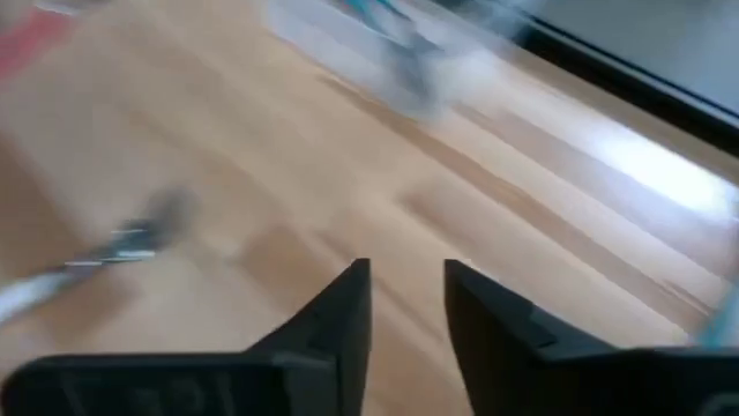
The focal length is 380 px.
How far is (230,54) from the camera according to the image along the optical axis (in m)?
0.298

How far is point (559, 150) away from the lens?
0.253 m

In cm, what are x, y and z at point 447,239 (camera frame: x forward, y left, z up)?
(21.7, -4.1, -1.9)

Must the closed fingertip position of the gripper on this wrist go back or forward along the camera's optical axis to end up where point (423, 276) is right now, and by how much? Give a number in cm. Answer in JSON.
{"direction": "forward", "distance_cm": 9.6}

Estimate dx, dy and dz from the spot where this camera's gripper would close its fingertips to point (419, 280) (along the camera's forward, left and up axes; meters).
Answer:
(0.095, -0.013, -0.021)

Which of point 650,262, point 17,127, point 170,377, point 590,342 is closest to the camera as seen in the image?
point 170,377

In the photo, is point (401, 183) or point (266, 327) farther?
point (401, 183)

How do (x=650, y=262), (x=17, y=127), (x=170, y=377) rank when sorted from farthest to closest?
1. (x=17, y=127)
2. (x=650, y=262)
3. (x=170, y=377)

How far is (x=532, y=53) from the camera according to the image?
0.989 ft

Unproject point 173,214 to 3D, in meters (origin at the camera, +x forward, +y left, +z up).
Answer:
(0.223, 0.122, -0.004)

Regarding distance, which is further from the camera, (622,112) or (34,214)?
(622,112)

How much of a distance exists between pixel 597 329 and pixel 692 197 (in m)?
0.119

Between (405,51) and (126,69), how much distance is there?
21.9cm

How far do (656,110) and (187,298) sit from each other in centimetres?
33.4

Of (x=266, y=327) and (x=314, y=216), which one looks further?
(x=314, y=216)

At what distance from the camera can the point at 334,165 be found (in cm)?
24.3

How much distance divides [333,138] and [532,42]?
0.184 metres

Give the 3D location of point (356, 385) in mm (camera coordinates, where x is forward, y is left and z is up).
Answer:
(75, 4, -36)

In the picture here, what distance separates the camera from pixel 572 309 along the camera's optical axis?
0.197 m

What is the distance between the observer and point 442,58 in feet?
0.965

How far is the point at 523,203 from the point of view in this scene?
0.230 meters

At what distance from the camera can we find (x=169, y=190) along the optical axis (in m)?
0.232

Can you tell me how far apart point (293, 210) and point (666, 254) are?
219 mm

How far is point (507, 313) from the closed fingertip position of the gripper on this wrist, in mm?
41

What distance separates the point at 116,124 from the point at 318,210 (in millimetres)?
162

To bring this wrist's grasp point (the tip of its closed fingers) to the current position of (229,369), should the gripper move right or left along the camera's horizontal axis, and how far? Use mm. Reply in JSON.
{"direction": "left", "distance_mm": 24}

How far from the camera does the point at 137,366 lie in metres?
0.034
